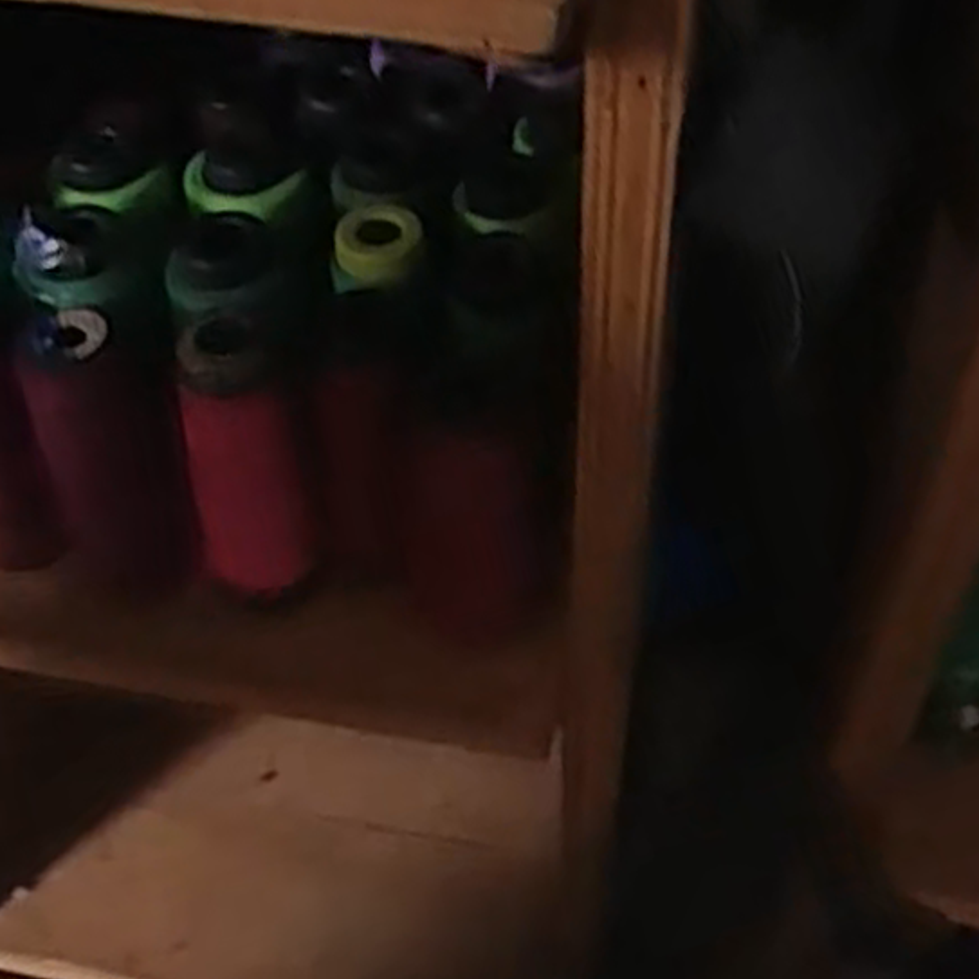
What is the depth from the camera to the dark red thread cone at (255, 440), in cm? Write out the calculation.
Edges: (217, 314), (270, 600)
Actual size parallel to the image plane ~ 9.8 cm
Size in pixels = sqrt((270 - 217)**2 + (600 - 314)**2) = 291 px
Focal length ~ 1330 px
Depth = focal length * actual size / size in pixels = 1330 * 9.8 / 291 = 44.8 cm
